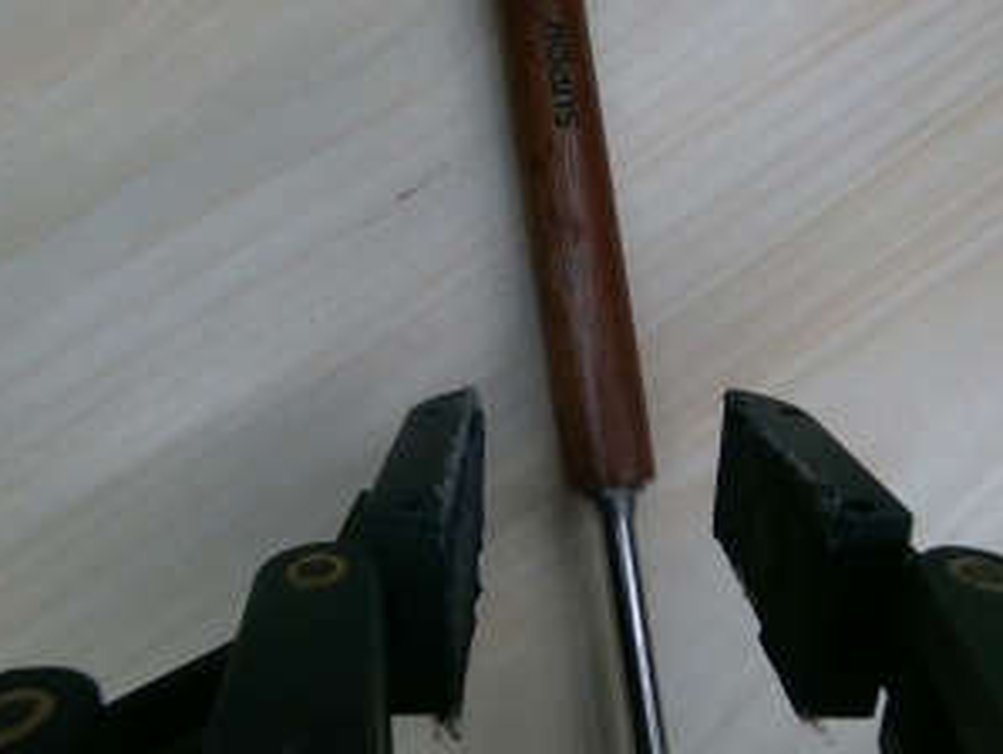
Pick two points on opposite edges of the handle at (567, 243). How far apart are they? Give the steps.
Physical size ≈ 1.8 cm
Edges: (528, 249), (618, 236)
Apparent size = √((618 − 528)² + (249 − 236)²) = 91 px
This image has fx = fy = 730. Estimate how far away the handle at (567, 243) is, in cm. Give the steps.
Distance = focal length × physical size / apparent size = 730 × 1.8 / 91 = 14.4 cm
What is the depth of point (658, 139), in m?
0.153
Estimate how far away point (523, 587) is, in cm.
14.5
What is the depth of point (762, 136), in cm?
15.5
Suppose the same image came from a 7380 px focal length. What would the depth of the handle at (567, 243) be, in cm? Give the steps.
Distance = focal length × physical size / apparent size = 7380 × 1.8 / 91 = 146.0 cm
